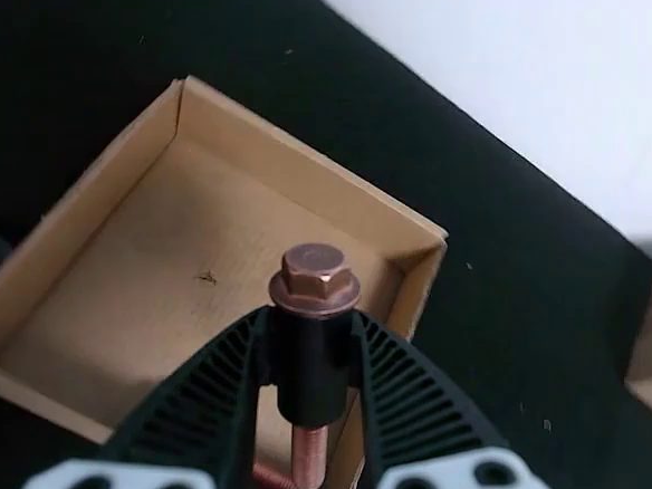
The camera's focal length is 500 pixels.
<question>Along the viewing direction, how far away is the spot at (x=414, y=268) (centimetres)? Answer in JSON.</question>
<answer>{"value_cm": 29.0}</answer>
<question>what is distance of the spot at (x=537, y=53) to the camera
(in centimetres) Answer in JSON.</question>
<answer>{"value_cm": 31.7}</answer>
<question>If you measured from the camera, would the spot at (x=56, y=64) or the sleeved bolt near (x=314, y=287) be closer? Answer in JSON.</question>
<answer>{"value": "sleeved bolt near (x=314, y=287)"}</answer>
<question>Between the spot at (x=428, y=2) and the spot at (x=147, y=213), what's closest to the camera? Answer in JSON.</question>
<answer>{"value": "spot at (x=147, y=213)"}</answer>
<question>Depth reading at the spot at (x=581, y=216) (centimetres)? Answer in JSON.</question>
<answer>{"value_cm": 37.3}</answer>
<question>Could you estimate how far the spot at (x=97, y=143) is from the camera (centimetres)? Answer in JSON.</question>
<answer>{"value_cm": 27.6}</answer>
